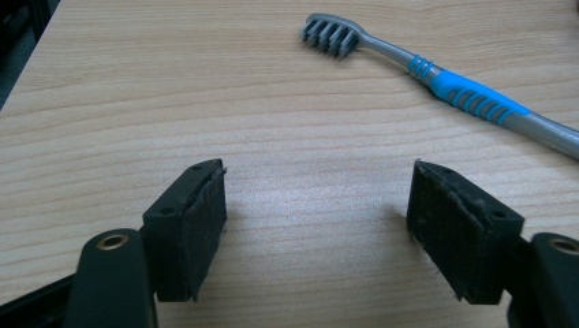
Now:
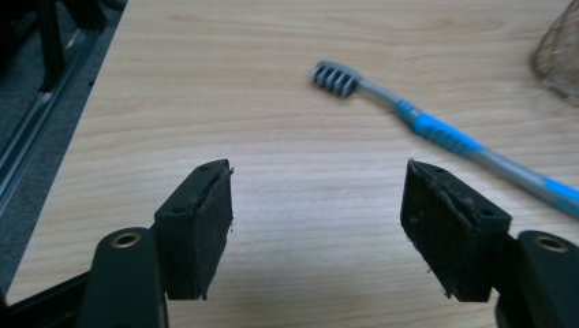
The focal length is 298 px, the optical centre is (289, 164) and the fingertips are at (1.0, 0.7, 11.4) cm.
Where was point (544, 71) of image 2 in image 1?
out of view
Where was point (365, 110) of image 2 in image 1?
[370, 72]
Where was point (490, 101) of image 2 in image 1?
[530, 57]
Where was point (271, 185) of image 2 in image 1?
[248, 169]
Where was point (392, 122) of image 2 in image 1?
[406, 85]
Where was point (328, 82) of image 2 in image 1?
[321, 38]
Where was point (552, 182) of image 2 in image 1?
out of view
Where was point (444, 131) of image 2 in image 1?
[473, 93]
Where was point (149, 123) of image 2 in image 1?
[97, 97]
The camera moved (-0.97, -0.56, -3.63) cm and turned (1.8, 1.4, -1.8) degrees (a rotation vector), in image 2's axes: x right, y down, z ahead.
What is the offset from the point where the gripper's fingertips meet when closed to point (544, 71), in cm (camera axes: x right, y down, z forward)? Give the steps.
Same point in image 1: out of view, so can't triangulate
Depth ≈ 19.6 cm
Right of the camera ≈ 17.0 cm
Down from the camera ≈ -6.2 cm
Offset = (right, down, depth) - fingertips = (17.0, -6.2, 19.6) - (1.0, 0.7, 11.4) = (16.0, -6.9, 8.2) cm
Is that point where the fingertips would close? no
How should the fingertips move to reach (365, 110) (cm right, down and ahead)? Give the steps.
Same point in image 1: (370, 72)
Lens distortion: small
Corrected for the turn = (370, 72) rotated by (-1.8, -1.4, 1.8) degrees = (364, 85)
Disparity in y = 85 - 110 = -25 px
Pixels from centre = 85 - 164 = -79 px
Depth = (focal length × move down - pixels from centre × move ahead) / disparity = (298 × (-0.56) - (-79) × (-3.63)) / (-25) = (-166.88 - 286.77) / (-25) = -453.65 / (-25) = 18.1 cm
Right of the camera = (x - centre x) × depth / focal length = (365 - 289) × 18.1 / 298 = 4.6 cm
Down from the camera = (y - centre y) × depth / focal length = (110 - 164) × 18.1 / 298 = -3.3 cm
Offset = (right, down, depth) - fingertips = (4.6, -3.3, 18.1) - (1.0, 0.7, 11.4) = (3.6, -4.0, 6.7) cm
Is that point where the fingertips would close? no
